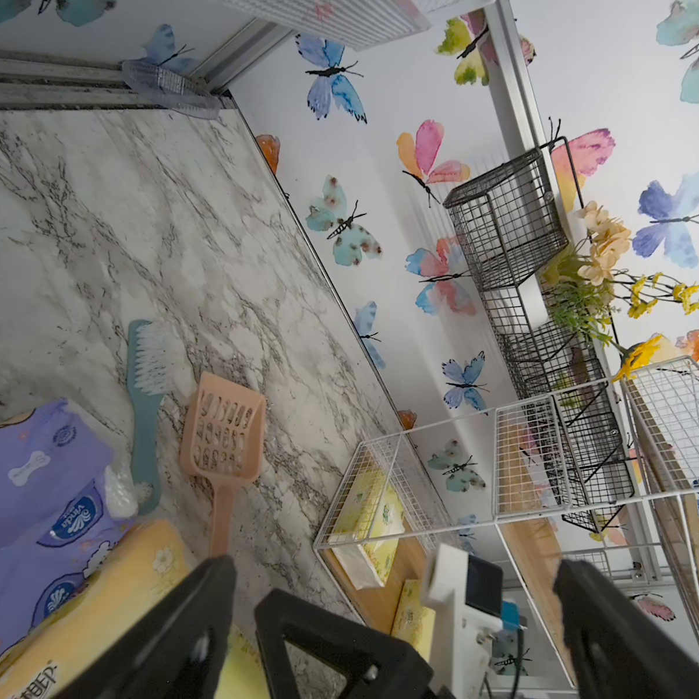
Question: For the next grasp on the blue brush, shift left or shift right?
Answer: left

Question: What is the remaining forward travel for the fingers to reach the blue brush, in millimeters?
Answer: 255

